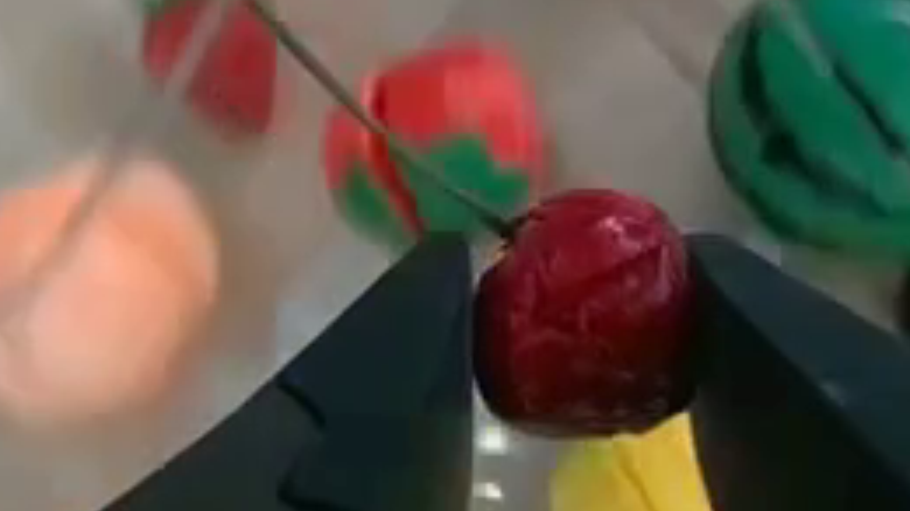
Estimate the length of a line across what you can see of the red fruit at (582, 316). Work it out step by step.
Actual size ~ 2.1 cm
Endpoints: (582, 190), (582, 432)
Apparent size = 432 - 190 = 242 px
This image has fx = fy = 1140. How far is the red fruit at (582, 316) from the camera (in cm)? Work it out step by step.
Distance = focal length * actual size / apparent size = 1140 * 2.1 / 242 = 9.9 cm
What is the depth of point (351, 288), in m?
0.27
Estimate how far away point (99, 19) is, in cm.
29.5
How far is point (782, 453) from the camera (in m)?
0.08
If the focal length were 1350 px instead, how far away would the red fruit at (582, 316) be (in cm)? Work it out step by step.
Distance = focal length * actual size / apparent size = 1350 * 2.1 / 242 = 11.7 cm
